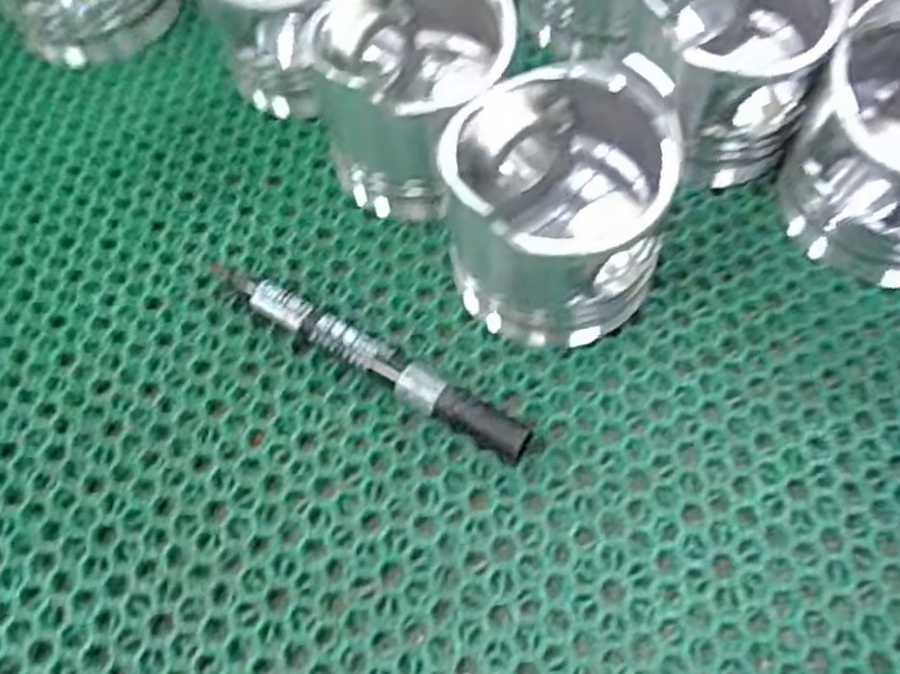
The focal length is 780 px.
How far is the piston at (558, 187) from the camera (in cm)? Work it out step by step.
Opposite edges: (561, 62), (563, 348)
Real size ≈ 11.9 cm
Size in pixels = √((563 - 561)² + (348 - 62)²) = 286 px
Distance = focal length · real size / size in pixels = 780 · 11.9 / 286 = 32.5 cm
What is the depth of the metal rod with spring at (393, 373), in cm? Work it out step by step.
Opposite edges: (214, 269), (527, 450)
Real size ≈ 15.4 cm
Size in pixels = √((527 - 214)² + (450 - 269)²) = 362 px
Distance = focal length · real size / size in pixels = 780 · 15.4 / 362 = 33.2 cm
